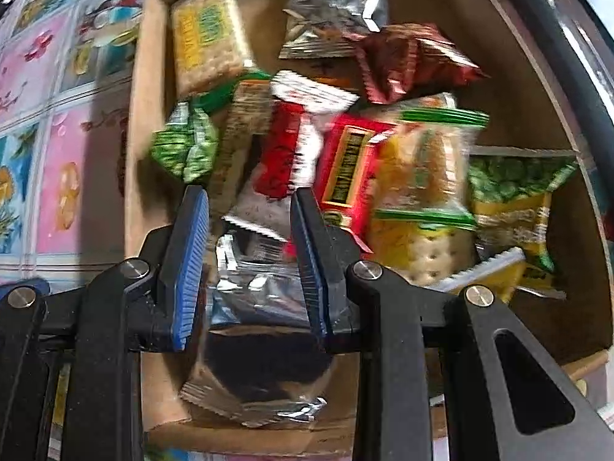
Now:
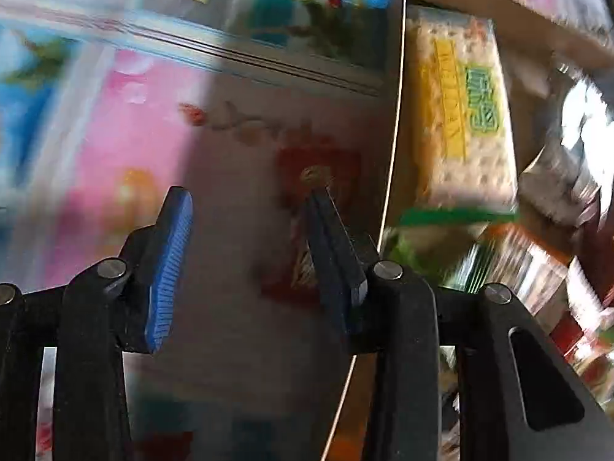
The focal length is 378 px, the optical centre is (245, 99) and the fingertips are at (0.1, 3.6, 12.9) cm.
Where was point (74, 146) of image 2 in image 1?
[42, 170]
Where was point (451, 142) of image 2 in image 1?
[191, 58]
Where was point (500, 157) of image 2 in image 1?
[229, 46]
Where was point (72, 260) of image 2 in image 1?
[46, 222]
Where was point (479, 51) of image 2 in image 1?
out of view
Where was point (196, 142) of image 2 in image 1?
[89, 137]
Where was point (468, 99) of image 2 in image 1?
[201, 29]
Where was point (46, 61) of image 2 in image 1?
[27, 139]
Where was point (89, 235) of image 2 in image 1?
[51, 205]
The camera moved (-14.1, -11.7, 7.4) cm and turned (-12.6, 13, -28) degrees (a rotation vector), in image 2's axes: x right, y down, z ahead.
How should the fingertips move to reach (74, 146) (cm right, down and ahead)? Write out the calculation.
In image 1: (42, 170)
Lens distortion: too large to triangulate
Estimated depth ≈ 15.4 cm
Right of the camera ≈ -7.5 cm
Down from the camera ≈ 2.1 cm
Offset = (right, down, depth) - fingertips = (-7.5, 2.1, 15.4) - (0.1, 3.6, 12.9) = (-7.6, -1.5, 2.5) cm
Would closing now pinch that exact spot? no
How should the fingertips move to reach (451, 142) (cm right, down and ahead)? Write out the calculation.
In image 1: (191, 58)
Lens distortion: too large to triangulate
Estimated depth ≈ 13.9 cm
Right of the camera ≈ 8.6 cm
Down from the camera ≈ 1.8 cm
Offset = (right, down, depth) - fingertips = (8.6, 1.8, 13.9) - (0.1, 3.6, 12.9) = (8.5, -1.8, 1.0) cm
Would closing now pinch that exact spot? no
